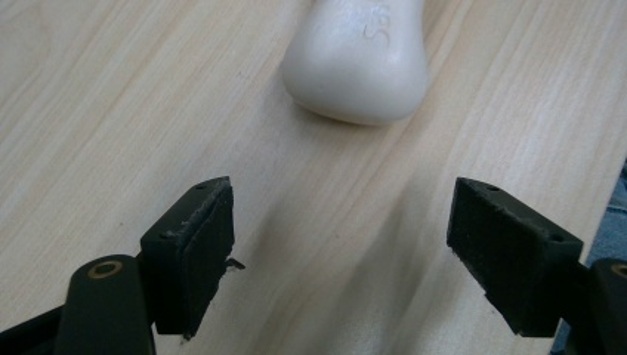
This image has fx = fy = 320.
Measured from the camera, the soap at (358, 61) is 10.4cm away.
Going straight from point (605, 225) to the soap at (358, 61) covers 11.3cm.
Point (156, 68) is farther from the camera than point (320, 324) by 2.3cm.
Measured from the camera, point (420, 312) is 11.6cm away.
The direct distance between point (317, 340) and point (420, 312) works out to 3.9cm.
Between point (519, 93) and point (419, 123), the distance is 4.4cm.
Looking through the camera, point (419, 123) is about 13.1cm away.
